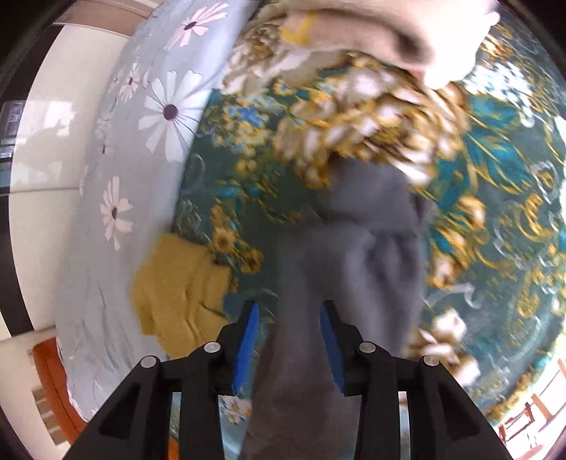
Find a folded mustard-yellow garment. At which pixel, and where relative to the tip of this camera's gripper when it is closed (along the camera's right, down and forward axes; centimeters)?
(177, 297), offset (-14.4, 3.1, 13.0)

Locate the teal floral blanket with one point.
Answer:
(494,169)

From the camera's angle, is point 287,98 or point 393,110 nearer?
point 393,110

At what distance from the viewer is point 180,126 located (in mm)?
289

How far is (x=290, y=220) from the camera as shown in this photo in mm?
263

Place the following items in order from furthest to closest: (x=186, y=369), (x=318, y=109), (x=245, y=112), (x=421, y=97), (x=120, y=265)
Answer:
1. (x=120, y=265)
2. (x=245, y=112)
3. (x=318, y=109)
4. (x=421, y=97)
5. (x=186, y=369)

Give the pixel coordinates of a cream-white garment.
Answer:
(406, 31)

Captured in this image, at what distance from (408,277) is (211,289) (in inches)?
9.46

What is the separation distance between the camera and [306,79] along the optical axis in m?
0.23

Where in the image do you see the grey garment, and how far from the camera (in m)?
(353, 254), 0.205 m

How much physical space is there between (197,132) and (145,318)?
1.167 feet

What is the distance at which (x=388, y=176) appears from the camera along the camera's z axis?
196 mm

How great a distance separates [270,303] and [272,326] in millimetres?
35

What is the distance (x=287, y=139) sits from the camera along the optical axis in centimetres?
25.2

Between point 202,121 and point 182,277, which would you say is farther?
point 202,121

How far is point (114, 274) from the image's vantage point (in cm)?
42.1

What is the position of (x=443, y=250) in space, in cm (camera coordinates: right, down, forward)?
(16.7, 0.3, 18.5)

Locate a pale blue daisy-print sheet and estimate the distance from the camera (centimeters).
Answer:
(134,149), 31.7 centimeters

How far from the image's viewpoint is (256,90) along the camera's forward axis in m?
0.26

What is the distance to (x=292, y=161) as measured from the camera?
252 millimetres

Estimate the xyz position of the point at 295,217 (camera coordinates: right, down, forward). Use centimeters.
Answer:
(1.3, -3.6, 26.0)

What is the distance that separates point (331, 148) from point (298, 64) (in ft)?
0.49
